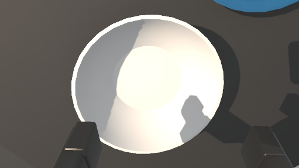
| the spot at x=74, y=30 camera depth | 7.5 in |
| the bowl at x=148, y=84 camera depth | 8.5 in |
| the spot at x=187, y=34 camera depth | 6.8 in |
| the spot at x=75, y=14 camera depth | 7.3 in |
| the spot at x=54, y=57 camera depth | 7.8 in |
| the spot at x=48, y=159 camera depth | 9.7 in |
